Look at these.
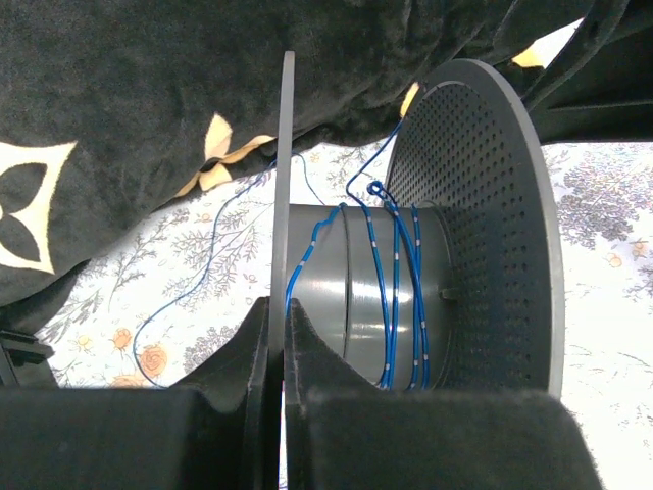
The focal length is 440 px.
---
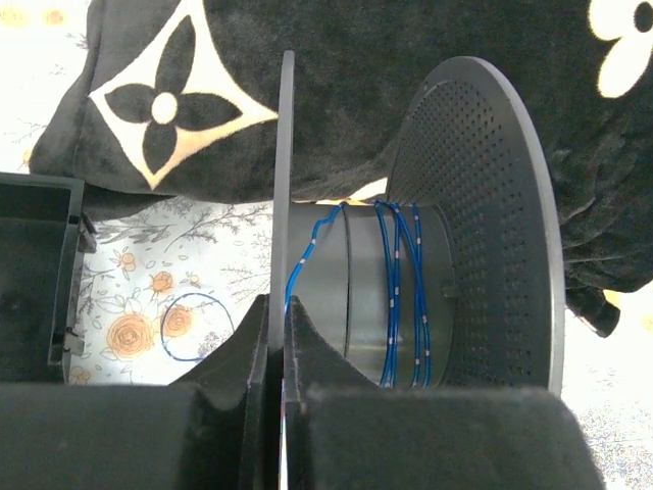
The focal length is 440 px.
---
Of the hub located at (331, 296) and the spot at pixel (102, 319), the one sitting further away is the spot at pixel (102, 319).
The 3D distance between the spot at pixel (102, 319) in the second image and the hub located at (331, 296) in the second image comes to 30 centimetres.
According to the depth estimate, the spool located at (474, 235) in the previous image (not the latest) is 14 centimetres from the camera.
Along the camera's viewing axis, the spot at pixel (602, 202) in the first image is 46 centimetres out.
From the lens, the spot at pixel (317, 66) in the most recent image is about 31 centimetres away.
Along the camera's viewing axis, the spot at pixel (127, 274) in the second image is 39 centimetres out.
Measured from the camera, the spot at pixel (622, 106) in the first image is 20 centimetres away.
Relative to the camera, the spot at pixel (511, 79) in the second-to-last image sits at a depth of 50 centimetres.
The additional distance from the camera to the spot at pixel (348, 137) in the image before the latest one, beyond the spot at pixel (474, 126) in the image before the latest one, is 32 centimetres.
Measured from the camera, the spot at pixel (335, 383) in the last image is 8 centimetres away.
